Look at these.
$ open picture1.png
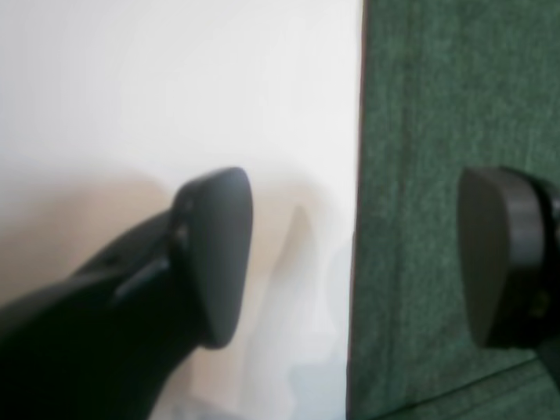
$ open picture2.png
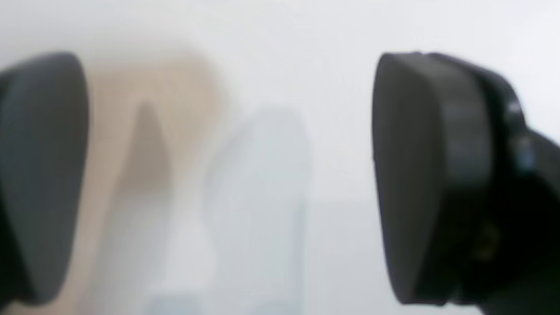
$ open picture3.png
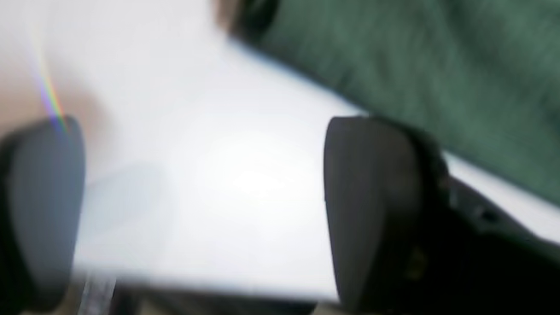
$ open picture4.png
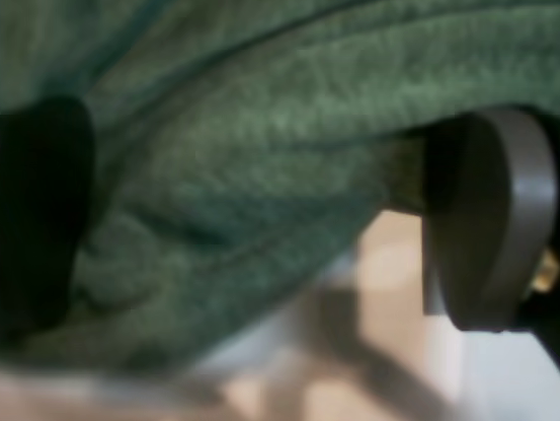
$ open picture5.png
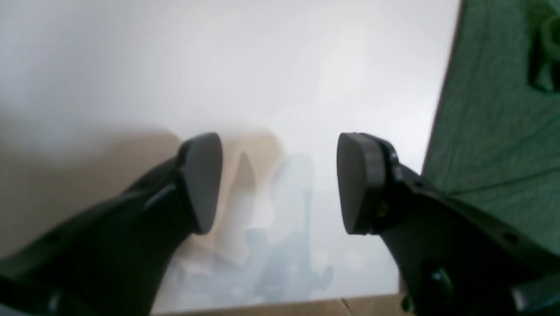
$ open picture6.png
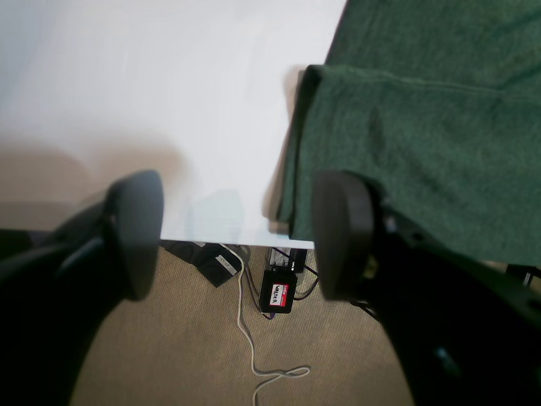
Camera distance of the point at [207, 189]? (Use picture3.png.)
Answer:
About 15.9 centimetres
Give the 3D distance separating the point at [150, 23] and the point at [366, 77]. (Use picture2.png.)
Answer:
About 5.8 centimetres
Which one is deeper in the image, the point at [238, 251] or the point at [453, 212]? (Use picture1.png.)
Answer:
The point at [453, 212]
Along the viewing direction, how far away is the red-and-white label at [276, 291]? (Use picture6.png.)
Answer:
About 95.2 centimetres
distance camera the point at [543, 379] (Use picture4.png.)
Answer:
About 13.9 centimetres
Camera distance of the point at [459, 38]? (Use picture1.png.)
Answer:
About 15.3 centimetres
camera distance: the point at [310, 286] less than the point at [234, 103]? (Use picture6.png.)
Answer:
No
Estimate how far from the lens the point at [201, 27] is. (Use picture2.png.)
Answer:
About 14.9 centimetres
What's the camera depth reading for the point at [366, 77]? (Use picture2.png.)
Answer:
About 15.6 centimetres
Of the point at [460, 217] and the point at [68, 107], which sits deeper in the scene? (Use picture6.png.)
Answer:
The point at [460, 217]
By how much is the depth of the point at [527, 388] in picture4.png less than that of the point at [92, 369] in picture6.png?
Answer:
85.6 centimetres
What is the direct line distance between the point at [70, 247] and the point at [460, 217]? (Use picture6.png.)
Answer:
About 20.7 centimetres
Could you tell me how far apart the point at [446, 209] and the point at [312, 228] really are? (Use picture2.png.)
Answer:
About 8.5 centimetres
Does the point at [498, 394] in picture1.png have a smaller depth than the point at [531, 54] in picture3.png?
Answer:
Yes
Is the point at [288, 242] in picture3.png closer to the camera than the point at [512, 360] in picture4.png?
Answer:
No
